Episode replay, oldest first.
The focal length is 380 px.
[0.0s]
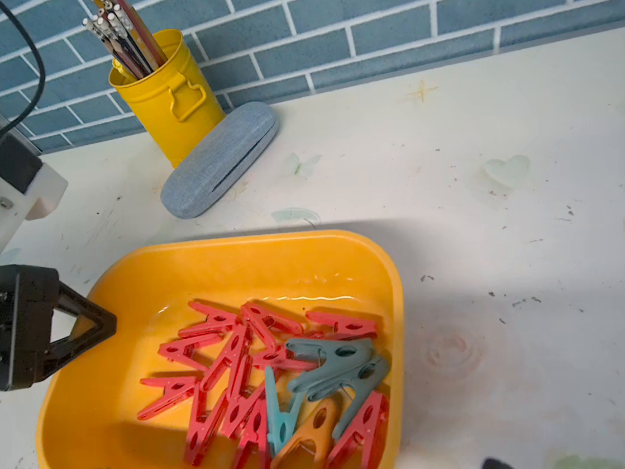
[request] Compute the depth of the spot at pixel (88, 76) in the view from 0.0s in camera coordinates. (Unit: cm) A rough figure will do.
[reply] 55 centimeters.
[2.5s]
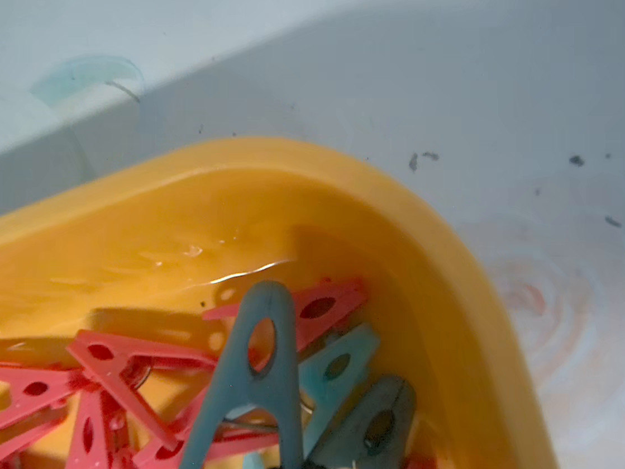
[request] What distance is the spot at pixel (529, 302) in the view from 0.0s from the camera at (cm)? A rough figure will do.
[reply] 27 centimeters from the camera.
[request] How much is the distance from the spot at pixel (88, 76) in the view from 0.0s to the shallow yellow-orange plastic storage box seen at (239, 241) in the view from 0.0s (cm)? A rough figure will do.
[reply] 44 centimeters or so.
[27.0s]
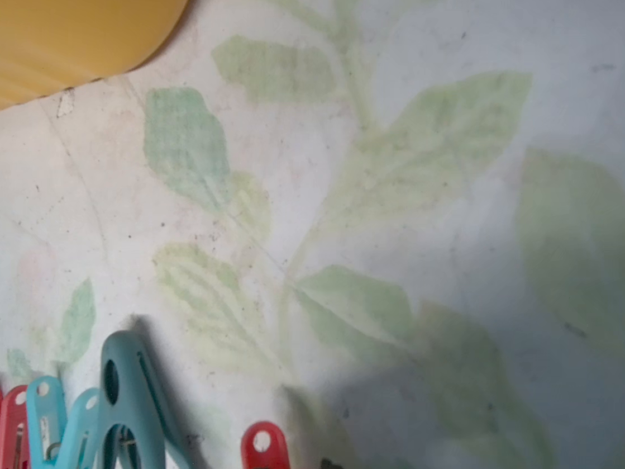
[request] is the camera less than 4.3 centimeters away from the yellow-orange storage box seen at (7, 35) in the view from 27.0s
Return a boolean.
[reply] False
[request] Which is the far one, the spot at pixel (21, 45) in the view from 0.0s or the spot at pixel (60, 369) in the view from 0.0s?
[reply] The spot at pixel (21, 45) in the view from 0.0s is further away.
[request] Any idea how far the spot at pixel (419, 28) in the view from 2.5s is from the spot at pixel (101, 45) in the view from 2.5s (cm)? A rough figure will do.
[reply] I'd say 13 centimeters.
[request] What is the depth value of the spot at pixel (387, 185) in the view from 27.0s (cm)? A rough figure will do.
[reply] I'd say 11 centimeters.
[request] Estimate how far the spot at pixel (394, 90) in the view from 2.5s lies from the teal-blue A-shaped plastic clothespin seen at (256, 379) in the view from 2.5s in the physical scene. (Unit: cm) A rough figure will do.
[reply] I'd say 10 centimeters.
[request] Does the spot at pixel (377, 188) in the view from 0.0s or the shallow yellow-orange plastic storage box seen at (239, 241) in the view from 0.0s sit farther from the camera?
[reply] That's the spot at pixel (377, 188) in the view from 0.0s.
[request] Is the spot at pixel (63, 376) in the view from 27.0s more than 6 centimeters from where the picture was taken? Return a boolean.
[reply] True
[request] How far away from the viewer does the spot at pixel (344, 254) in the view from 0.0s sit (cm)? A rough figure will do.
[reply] I'd estimate 28 centimeters.
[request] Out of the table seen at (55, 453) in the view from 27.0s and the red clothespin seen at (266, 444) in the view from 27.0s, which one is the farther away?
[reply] The table sits farther back.
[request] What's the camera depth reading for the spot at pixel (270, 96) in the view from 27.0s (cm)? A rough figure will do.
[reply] I'd say 12 centimeters.
